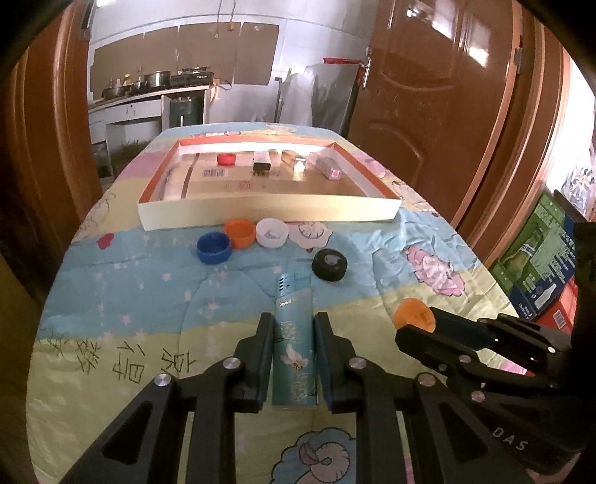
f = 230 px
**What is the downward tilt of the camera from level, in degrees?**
40 deg

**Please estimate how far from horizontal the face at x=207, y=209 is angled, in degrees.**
89 deg

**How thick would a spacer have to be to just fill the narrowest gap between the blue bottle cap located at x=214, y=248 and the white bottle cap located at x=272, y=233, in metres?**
0.024 m

